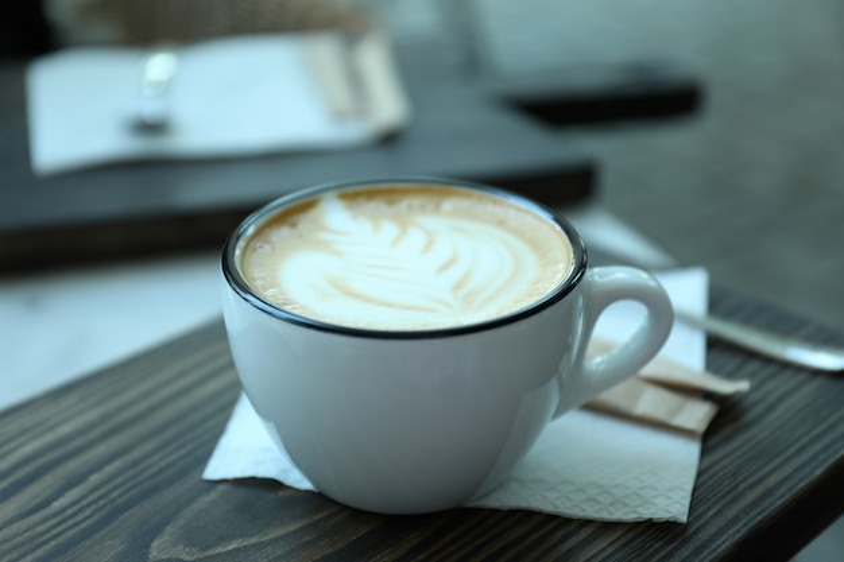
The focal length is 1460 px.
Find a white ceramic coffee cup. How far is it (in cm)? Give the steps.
Location: (428, 380)
Edge pixels: (250, 400), (662, 344)
Size in the image = sqrt((662 - 250)**2 + (400 - 344)**2) = 416 px
Physical size ~ 10.7 cm
Depth = focal length * physical size / size in the image = 1460 * 10.7 / 416 = 37.6 cm
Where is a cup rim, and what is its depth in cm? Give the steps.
Location: (397, 334)
Edge pixels: (221, 259), (585, 262)
Size in the image = sqrt((585 - 221)**2 + (262 - 259)**2) = 364 px
Physical size ~ 9.7 cm
Depth = focal length * physical size / size in the image = 1460 * 9.7 / 364 = 38.9 cm
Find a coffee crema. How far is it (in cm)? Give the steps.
Location: (405, 258)
Edge pixels: (243, 258), (572, 255)
Size in the image = sqrt((572 - 243)**2 + (258 - 255)**2) = 329 px
Physical size ~ 9.3 cm
Depth = focal length * physical size / size in the image = 1460 * 9.3 / 329 = 41.3 cm
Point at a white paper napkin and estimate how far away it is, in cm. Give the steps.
Location: (560, 454)
Edge pixels: (208, 479), (697, 438)
Size in the image = sqrt((697 - 208)**2 + (479 - 438)**2) = 491 px
Physical size ~ 14.1 cm
Depth = focal length * physical size / size in the image = 1460 * 14.1 / 491 = 41.9 cm
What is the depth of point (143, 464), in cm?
42.2
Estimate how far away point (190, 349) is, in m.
0.48
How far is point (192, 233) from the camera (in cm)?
60.0
